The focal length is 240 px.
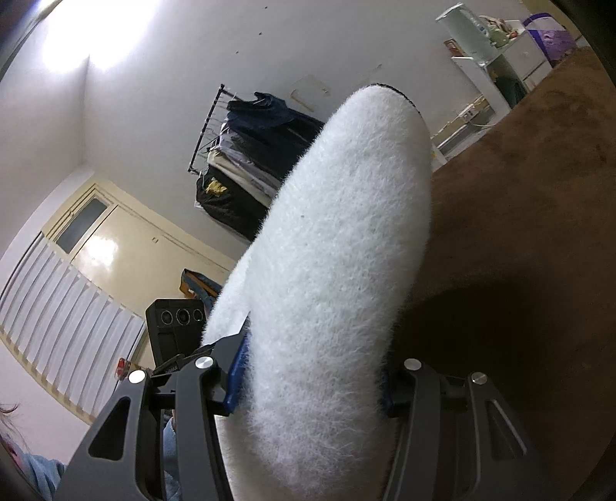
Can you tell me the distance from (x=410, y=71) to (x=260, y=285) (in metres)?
1.295

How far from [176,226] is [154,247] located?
33.9 cm

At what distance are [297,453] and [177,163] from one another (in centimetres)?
193.1

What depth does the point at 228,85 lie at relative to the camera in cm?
106.1

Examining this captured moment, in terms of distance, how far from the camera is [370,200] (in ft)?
0.292

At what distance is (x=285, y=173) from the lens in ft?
3.092

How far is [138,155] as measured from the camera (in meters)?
1.505

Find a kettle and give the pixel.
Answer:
(466,31)

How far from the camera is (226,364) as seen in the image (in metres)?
0.082

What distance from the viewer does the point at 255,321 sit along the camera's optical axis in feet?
0.307

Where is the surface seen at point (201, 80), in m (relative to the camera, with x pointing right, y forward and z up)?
(-0.625, 1.032, 1.050)

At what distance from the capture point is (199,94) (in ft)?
3.628

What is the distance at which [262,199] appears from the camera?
1.057 metres

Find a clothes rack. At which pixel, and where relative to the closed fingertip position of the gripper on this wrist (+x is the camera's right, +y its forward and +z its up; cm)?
(254, 154), offset (-21.5, 79.0, 46.2)

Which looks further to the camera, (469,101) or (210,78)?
(210,78)

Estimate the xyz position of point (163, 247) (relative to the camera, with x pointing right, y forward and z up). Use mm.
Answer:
(-1202, 1757, 67)

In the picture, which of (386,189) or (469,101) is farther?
(469,101)

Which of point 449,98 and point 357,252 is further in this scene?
point 449,98

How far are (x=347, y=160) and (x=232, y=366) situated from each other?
95mm
